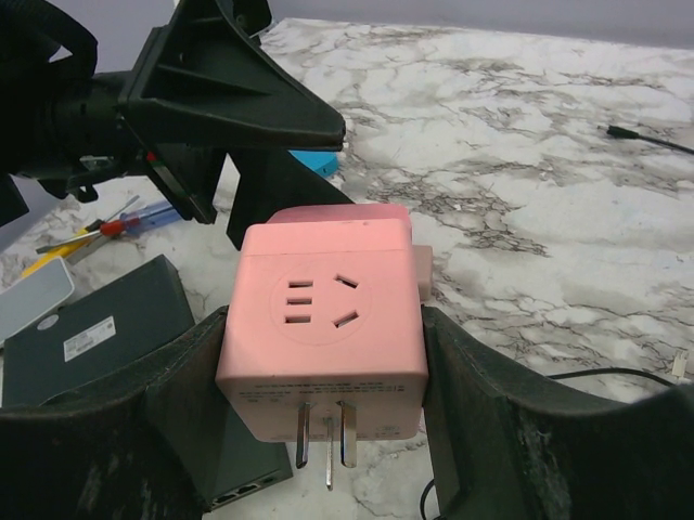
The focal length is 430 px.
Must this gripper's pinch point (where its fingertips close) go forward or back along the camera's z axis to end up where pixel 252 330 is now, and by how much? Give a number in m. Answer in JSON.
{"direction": "back", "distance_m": 0.028}

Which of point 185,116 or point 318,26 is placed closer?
point 185,116

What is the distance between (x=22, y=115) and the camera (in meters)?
0.217

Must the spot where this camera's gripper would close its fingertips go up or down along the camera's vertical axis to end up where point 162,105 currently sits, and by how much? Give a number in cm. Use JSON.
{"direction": "up", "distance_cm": 8.0}

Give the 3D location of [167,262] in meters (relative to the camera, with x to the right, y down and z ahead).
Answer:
(-0.173, 0.000, 0.402)

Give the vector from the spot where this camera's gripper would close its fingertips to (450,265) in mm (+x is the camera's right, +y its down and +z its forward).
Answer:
(90, -17, 207)

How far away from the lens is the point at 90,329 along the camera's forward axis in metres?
0.365

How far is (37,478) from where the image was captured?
0.055 metres

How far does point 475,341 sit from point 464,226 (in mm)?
283

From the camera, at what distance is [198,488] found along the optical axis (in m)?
0.103

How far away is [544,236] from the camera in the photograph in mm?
353

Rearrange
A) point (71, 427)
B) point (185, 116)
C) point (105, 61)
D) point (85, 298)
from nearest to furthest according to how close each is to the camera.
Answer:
point (71, 427) < point (185, 116) < point (85, 298) < point (105, 61)

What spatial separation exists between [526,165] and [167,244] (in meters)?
0.372

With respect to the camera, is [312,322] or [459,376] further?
[312,322]

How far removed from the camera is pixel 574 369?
0.284 meters

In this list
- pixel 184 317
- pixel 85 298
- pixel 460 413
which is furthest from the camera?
pixel 85 298

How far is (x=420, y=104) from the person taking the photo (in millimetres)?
500

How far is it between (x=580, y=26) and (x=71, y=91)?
55.7 cm

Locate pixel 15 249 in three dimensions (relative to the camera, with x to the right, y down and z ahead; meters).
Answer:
(-0.399, -0.016, 0.500)

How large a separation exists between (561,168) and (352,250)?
0.333 meters

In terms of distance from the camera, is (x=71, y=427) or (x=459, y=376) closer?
(x=71, y=427)

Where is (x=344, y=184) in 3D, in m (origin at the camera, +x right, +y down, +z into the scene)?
(-0.006, -0.082, 0.444)

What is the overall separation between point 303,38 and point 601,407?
73.0 centimetres

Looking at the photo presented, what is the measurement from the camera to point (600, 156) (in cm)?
39.2

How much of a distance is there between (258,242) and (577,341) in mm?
251

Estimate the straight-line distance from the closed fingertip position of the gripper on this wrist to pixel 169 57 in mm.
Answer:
131

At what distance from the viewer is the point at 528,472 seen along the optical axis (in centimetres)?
6.1
